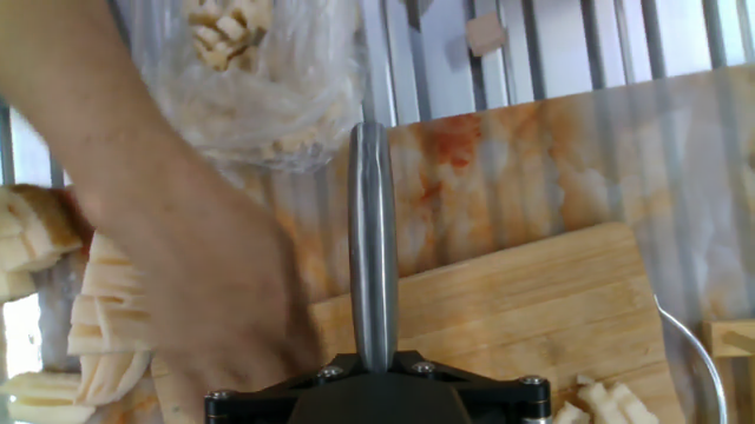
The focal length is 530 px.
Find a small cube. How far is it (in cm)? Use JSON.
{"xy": [486, 35], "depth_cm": 36.0}
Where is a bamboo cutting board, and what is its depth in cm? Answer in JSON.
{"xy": [538, 310], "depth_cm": 35.0}
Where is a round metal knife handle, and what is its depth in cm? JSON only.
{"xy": [373, 259], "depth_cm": 15.3}
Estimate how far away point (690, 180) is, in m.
0.36
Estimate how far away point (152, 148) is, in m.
0.23
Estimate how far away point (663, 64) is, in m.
0.37
